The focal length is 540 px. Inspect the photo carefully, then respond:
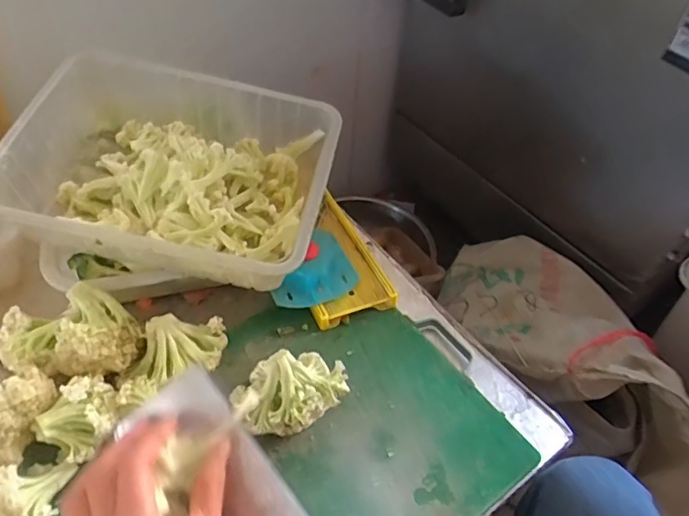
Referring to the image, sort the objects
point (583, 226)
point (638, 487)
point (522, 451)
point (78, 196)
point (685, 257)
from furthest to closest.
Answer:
point (583, 226) → point (685, 257) → point (78, 196) → point (522, 451) → point (638, 487)

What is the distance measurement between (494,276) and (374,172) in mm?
458

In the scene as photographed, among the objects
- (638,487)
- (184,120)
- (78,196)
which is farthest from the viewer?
(184,120)

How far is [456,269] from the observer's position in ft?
3.33

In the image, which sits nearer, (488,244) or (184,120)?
(184,120)

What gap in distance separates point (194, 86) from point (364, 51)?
53.7 cm

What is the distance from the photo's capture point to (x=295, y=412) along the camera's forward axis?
0.51 meters

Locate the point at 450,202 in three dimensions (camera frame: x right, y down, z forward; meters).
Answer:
(0.239, -0.123, 1.210)

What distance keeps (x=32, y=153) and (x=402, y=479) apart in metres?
0.51

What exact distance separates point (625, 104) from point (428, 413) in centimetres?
58.4

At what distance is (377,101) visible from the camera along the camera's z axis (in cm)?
119.8

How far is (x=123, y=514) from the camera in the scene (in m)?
0.34

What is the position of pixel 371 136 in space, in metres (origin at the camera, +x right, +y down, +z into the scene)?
(0.063, -0.270, 1.232)

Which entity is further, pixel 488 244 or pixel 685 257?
pixel 488 244

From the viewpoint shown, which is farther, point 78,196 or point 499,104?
point 499,104

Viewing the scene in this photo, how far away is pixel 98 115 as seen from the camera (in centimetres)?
69.7

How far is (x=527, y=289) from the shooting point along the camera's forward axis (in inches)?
34.37

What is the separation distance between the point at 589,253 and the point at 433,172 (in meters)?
0.40

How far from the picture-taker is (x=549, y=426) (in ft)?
1.86

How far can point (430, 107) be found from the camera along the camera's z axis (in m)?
1.15

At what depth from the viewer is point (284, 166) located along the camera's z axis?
2.129 feet

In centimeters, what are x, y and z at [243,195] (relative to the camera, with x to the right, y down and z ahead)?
(-11.3, -7.0, 62.9)

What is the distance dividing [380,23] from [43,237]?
76.5cm
